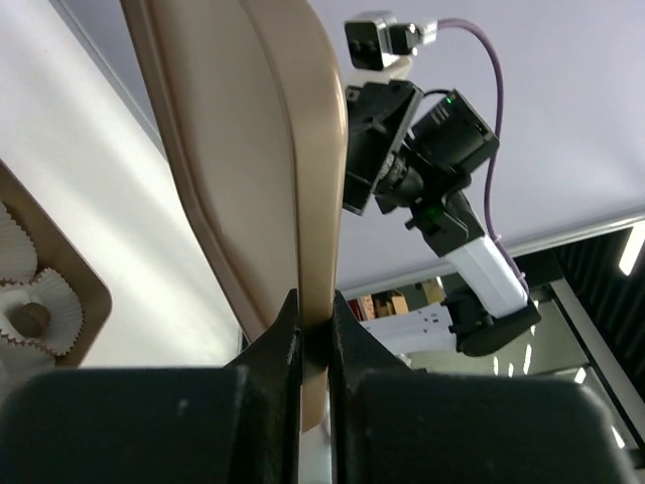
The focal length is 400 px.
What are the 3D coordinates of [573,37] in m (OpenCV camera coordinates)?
(0.388, -0.319, 0.605)

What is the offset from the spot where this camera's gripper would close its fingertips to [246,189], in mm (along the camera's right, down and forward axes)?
(-31, -43, 27)

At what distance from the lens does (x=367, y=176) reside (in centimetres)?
29.3

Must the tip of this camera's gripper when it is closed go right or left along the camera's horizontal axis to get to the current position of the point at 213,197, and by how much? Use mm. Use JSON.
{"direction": "left", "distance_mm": 60}

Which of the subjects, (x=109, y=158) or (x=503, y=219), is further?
(x=503, y=219)

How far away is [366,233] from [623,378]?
12.797 feet

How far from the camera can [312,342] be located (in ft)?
0.296

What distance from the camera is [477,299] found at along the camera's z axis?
1.847 feet

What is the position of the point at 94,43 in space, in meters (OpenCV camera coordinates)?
(-0.308, -0.269, 0.525)

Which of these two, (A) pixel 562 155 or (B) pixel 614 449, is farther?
(A) pixel 562 155

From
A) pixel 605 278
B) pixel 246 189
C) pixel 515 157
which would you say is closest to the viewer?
pixel 246 189

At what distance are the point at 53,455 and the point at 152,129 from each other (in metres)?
0.621

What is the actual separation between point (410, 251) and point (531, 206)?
10.70 inches

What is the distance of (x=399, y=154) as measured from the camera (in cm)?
36.3

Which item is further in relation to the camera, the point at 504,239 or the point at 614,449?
the point at 504,239

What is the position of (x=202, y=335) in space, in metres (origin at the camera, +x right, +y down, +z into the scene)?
(-0.167, 0.125, 0.544)

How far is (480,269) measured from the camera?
19.18 inches

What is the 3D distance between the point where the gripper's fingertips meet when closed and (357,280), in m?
0.817

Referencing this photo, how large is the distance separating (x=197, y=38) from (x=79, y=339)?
0.252 m

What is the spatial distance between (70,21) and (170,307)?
1.209 ft

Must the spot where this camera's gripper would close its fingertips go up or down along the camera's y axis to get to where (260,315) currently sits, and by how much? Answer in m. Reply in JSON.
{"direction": "down", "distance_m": 0.020}

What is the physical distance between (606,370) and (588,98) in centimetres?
384.9

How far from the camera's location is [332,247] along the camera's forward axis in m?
0.101

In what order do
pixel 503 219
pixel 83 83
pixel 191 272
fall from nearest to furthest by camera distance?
pixel 83 83 < pixel 191 272 < pixel 503 219

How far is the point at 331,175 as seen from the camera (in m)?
0.090

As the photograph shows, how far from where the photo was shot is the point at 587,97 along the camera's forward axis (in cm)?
67.5

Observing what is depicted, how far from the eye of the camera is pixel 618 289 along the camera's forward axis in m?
3.391
